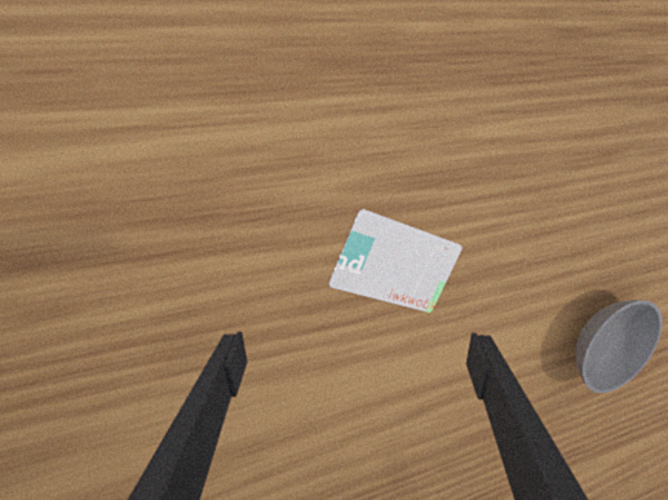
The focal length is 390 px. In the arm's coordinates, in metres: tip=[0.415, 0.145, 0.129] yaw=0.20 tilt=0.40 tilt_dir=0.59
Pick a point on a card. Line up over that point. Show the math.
Card: at (394, 262)
Going straight down, the gripper lands at: (295, 254)
Offset right in the image ≈ 0.066 m
Offset up in the image ≈ -0.015 m
Image right, in the arm's axes = (cos(yaw), sin(yaw)) = (cos(0.20), sin(0.20)) = (0.980, 0.199)
Image up, in the arm's axes = (-sin(yaw), cos(yaw)) = (-0.199, 0.980)
Move = offset right · image right + offset up · image up = 0.066 · (0.980, 0.199) + (-0.015) · (-0.199, 0.980) = (0.068, -0.002) m
Target = tip + move = (0.415, 0.145) + (0.068, -0.002) = (0.483, 0.143) m
Length of the move = √(0.068² + (-0.002)²) = 0.068 m
Lined up to begin with (within 0.02 m)? 0.068 ≥ 0.02, so no
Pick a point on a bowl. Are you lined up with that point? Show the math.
Bowl: at (618, 344)
Going straight down, the gripper lands at: (295, 254)
Offset right in the image ≈ 0.305 m
Offset up in the image ≈ -0.135 m
Image right, in the arm's axes = (cos(yaw), sin(yaw)) = (cos(0.20), sin(0.20)) = (0.980, 0.199)
Image up, in the arm's axes = (-sin(yaw), cos(yaw)) = (-0.199, 0.980)
Move = offset right · image right + offset up · image up = 0.305 · (0.980, 0.199) + (-0.135) · (-0.199, 0.980) = (0.326, -0.072) m
Target = tip + move = (0.415, 0.145) + (0.326, -0.072) = (0.741, 0.073) m
Length of the move = √(0.326² + (-0.072)²) = 0.334 m
Lined up (within 0.02 m)? 0.334 ≥ 0.02, so no
